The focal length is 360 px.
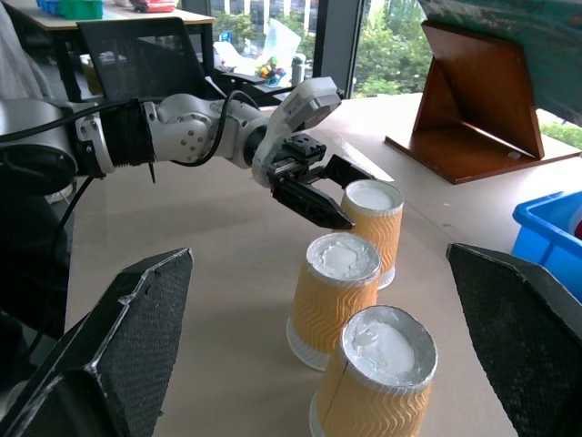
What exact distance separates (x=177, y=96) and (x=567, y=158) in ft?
2.108

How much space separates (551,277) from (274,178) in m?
0.269

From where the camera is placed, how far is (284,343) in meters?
0.292

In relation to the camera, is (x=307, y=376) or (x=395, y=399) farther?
(x=307, y=376)

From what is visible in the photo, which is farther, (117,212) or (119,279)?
(117,212)

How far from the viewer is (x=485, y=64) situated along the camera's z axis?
0.487 m

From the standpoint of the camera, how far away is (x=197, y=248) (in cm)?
38.0

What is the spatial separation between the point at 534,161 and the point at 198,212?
1.756ft

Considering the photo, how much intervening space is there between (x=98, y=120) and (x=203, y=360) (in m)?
0.231

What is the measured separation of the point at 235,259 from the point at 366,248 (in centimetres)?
15.4

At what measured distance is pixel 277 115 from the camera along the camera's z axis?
0.334 meters

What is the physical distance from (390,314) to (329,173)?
0.633ft

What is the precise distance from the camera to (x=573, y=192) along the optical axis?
0.381 m

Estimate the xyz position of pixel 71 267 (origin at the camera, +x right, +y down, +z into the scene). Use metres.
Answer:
(-0.212, 0.048, 0.352)

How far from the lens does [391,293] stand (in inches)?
13.27

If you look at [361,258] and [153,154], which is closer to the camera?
[361,258]

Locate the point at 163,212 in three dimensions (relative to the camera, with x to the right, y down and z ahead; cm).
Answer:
(-14.7, -0.8, 42.9)

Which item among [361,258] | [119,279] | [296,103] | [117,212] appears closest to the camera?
[119,279]

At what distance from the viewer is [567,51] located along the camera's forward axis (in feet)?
1.191

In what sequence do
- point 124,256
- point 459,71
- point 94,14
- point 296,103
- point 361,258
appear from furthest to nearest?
point 94,14
point 459,71
point 124,256
point 296,103
point 361,258

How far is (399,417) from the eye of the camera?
7.38 inches

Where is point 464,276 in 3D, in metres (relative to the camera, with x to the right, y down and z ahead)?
(0.047, 0.015, 0.094)

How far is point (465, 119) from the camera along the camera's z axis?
687 mm
